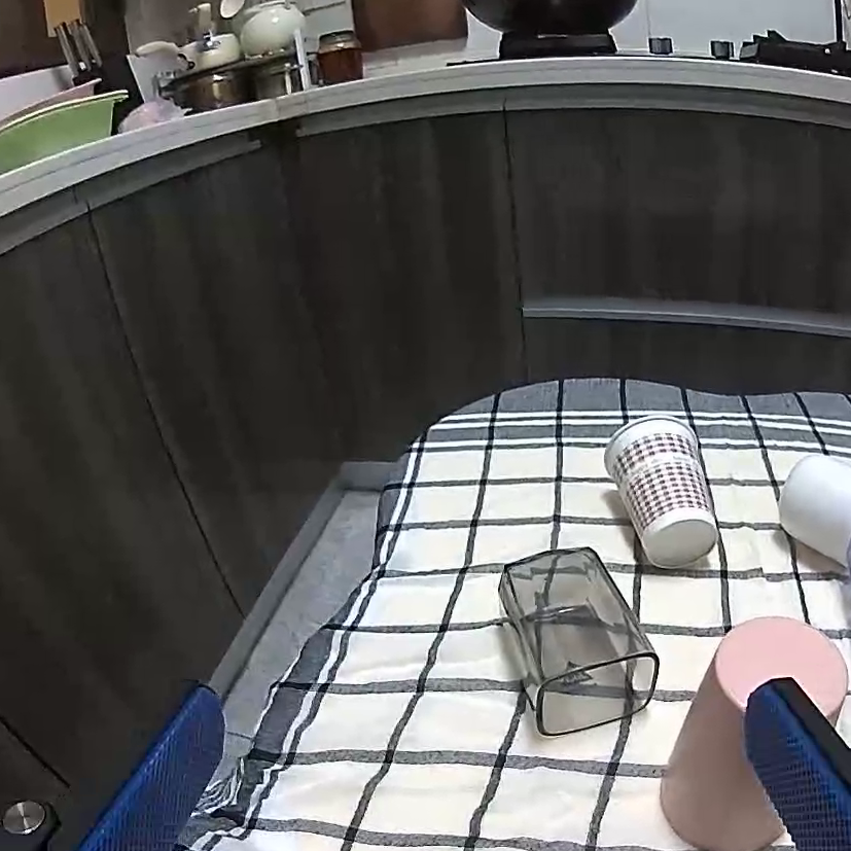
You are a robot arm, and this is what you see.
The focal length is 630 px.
Q: A tool is carried from the dotted paper cup at pixel (662, 492) straight over to the white cup at pixel (826, 502). Does it head right or left in the picture?
A: right
Q: To touch the dotted paper cup at pixel (662, 492) and then the white cup at pixel (826, 502), should the gripper travel to the left or right?
A: right
Q: Compared with the white cup at pixel (826, 502), does the pink cup at pixel (717, 750) need the focus ring turned more toward minimum focus?
A: yes
